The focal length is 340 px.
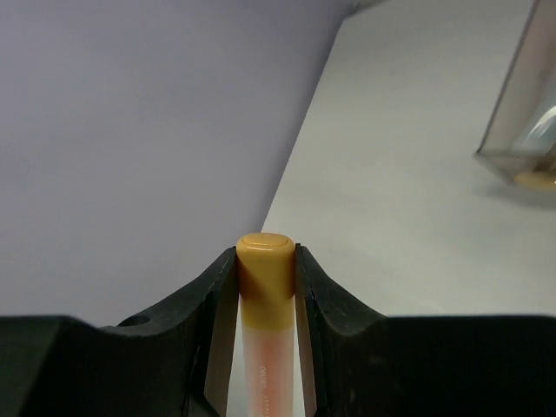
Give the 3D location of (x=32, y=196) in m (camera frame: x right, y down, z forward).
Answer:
(-0.341, -0.020, 0.469)

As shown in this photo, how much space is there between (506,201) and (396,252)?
0.116 m

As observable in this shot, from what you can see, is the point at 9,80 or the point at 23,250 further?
the point at 23,250

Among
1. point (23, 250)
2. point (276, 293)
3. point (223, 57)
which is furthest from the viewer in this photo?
point (223, 57)

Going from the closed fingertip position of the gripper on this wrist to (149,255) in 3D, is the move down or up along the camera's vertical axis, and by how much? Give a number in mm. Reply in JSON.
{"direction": "down", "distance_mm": 54}

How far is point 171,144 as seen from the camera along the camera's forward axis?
54.8 centimetres

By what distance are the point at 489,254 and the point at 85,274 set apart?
52.9 cm

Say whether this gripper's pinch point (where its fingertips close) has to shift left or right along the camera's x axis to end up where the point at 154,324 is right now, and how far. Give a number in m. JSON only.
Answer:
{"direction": "left", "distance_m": 0.020}

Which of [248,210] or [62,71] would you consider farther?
[248,210]

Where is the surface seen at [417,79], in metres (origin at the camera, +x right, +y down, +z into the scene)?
(0.175, -0.167, 0.432)

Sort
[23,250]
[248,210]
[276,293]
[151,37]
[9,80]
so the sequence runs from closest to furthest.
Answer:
[276,293]
[9,80]
[23,250]
[151,37]
[248,210]

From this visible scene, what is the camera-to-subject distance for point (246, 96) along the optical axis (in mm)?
594

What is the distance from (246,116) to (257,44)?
12.4 centimetres

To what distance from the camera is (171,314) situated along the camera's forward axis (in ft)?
0.261

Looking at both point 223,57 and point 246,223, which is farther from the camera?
point 246,223

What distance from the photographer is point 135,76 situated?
1.662 ft

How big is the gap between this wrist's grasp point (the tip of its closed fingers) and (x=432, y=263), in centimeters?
23.9

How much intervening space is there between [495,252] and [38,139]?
55.5 centimetres

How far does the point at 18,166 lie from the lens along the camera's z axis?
0.456 metres

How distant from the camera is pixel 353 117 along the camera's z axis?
51.4cm

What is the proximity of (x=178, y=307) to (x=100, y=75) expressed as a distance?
51.0cm

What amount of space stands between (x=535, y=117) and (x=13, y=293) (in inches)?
25.27

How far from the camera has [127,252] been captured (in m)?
0.542

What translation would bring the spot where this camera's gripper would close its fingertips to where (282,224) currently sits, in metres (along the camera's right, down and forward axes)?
(0.010, 0.003, 0.421)

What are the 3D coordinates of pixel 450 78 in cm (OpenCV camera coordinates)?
(19.6, -15.2, 39.0)

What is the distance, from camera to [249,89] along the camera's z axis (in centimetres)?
59.5

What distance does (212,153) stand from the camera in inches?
22.92
